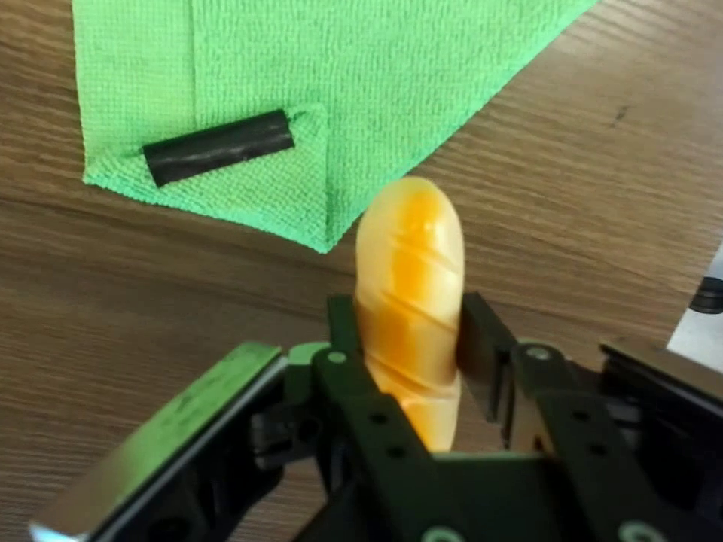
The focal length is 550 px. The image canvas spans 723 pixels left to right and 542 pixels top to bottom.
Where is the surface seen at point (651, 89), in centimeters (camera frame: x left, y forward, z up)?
(-10.8, 21.6, 6.8)

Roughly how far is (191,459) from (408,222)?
8.5 cm

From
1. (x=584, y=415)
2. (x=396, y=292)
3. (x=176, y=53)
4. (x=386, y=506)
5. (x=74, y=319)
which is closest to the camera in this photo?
(x=386, y=506)

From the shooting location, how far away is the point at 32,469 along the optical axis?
226 millimetres

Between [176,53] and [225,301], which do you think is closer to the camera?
[176,53]

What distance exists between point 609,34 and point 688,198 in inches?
3.00

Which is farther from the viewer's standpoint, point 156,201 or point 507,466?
point 156,201

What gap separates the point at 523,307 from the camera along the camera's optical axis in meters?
0.239

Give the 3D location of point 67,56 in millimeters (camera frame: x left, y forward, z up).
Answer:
(98, 178, 72)

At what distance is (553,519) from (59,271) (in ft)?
0.618

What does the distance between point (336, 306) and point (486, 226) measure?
90mm

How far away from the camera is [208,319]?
0.712ft

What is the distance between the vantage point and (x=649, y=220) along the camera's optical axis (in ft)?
0.773

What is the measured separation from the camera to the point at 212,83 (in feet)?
0.619

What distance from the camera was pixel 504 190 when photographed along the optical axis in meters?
0.221

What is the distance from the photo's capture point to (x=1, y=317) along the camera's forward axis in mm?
203

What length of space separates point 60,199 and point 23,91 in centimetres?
3.8

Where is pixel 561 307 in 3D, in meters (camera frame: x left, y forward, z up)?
(-0.085, 0.242, -0.016)

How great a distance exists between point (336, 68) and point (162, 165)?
0.070m

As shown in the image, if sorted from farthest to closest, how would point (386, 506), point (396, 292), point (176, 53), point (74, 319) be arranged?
point (74, 319) → point (176, 53) → point (396, 292) → point (386, 506)

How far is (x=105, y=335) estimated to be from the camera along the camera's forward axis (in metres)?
0.212

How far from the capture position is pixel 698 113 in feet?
0.731

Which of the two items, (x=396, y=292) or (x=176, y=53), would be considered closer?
(x=396, y=292)
